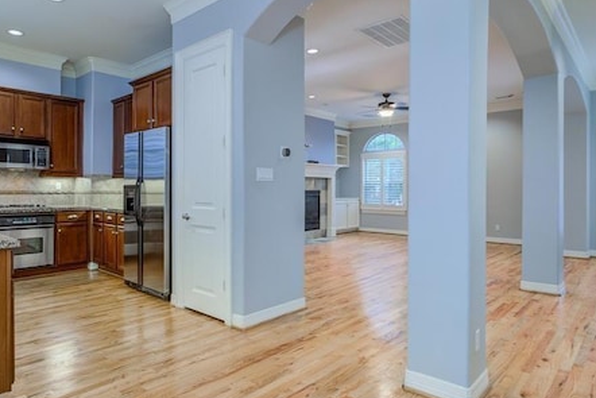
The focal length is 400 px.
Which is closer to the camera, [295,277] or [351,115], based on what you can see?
[295,277]

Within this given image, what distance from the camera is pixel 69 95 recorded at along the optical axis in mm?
5785

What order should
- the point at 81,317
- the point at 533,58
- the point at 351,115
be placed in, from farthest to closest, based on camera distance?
the point at 351,115 → the point at 533,58 → the point at 81,317

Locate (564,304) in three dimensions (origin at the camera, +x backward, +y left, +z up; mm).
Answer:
(-4541, -2698, -1081)

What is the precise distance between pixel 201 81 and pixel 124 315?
2282 millimetres

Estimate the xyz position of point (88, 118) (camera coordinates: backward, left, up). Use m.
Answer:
(-5.48, 3.03, 1.17)

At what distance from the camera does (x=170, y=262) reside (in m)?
4.10

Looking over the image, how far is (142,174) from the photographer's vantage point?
4300 mm

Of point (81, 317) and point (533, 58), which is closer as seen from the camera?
point (81, 317)

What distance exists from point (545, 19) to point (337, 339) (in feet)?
11.7

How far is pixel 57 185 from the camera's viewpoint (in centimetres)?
559

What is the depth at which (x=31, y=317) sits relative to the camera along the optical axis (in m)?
3.38

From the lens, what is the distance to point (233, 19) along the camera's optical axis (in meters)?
3.43

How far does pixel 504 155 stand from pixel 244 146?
7.59 m

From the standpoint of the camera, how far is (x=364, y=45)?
17.5 ft

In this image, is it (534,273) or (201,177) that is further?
(534,273)

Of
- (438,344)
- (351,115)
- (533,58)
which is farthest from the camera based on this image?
(351,115)

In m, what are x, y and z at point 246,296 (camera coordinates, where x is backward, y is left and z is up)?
(-3.40, 0.46, -0.82)

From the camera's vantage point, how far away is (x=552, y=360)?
3033 millimetres

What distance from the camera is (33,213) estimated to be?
4.73m

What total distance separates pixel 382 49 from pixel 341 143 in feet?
18.4

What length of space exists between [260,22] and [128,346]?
9.03 feet

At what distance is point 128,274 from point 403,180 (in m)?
7.35
